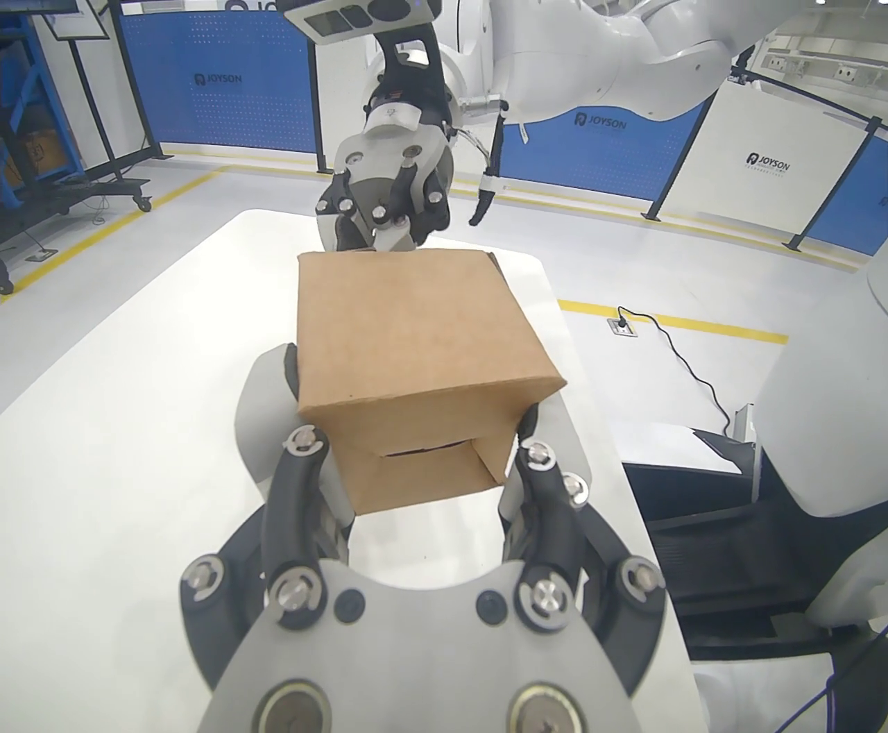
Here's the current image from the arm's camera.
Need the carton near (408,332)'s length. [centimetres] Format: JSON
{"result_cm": 10.9}

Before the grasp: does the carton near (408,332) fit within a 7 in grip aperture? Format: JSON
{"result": true}

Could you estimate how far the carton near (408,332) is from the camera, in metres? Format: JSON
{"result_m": 0.107}

